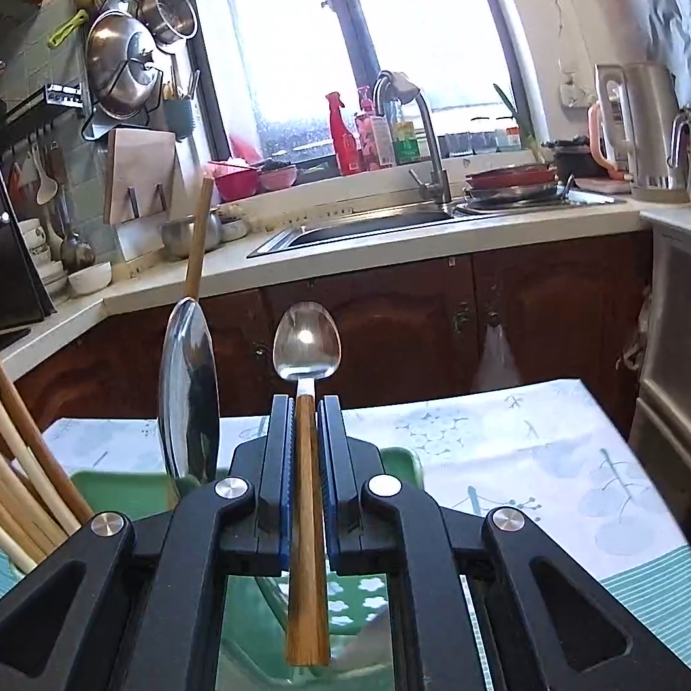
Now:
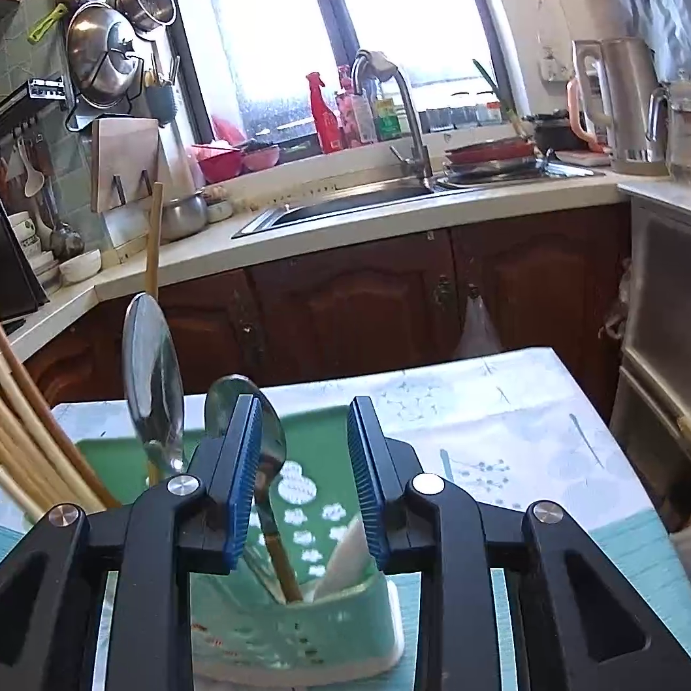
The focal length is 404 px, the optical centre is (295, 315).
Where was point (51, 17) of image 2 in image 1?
[72, 23]
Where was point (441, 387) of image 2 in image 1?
[468, 420]
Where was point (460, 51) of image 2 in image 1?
[480, 75]
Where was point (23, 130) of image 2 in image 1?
[38, 137]
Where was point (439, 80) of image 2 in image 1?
[459, 104]
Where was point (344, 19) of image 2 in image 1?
[365, 39]
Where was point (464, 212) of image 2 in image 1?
[483, 238]
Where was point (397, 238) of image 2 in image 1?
[417, 263]
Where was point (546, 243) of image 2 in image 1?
[567, 271]
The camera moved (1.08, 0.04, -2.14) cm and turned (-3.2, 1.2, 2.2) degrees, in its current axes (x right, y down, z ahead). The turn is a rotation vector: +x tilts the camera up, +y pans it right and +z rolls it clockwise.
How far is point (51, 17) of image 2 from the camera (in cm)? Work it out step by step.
Match in image 1: (72, 23)
Lens distortion: too large to triangulate
Estimated depth ≈ 95.7 cm
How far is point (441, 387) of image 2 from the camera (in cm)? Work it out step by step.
Match in image 1: (468, 420)
Lens distortion: too large to triangulate
Estimated depth ≈ 33.0 cm
